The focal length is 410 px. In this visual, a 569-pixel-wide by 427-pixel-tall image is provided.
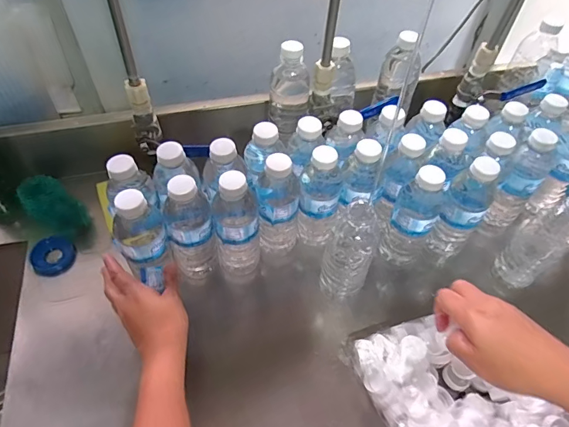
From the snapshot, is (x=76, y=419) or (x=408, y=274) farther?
(x=408, y=274)

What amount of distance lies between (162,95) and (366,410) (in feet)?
1.921

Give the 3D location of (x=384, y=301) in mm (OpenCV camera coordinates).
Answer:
(141, 124, 581)

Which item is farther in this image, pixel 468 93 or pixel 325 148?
pixel 468 93

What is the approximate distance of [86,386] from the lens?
0.494 metres

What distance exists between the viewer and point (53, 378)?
491 mm

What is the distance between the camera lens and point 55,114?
0.693m

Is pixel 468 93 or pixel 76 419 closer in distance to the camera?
pixel 76 419

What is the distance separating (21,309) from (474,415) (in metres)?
0.570

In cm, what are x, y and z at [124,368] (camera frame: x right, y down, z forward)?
(-19.8, 19.2, 51.1)

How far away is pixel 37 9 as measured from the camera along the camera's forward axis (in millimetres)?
557

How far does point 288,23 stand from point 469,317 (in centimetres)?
55.4

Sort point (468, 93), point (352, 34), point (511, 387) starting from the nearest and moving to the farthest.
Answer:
1. point (511, 387)
2. point (468, 93)
3. point (352, 34)

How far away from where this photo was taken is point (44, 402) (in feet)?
1.564

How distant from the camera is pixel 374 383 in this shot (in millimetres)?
476

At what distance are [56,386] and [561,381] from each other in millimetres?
517

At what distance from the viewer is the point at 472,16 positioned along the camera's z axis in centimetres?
75.6

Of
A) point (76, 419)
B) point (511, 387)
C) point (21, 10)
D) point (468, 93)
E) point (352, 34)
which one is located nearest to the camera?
point (511, 387)

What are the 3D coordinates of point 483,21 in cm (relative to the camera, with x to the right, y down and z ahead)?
(36.3, -35.0, 75.4)

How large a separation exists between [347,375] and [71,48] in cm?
61.1

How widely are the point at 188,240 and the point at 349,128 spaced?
0.252m

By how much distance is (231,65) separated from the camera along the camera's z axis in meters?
0.729

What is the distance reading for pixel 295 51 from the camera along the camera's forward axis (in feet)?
1.844
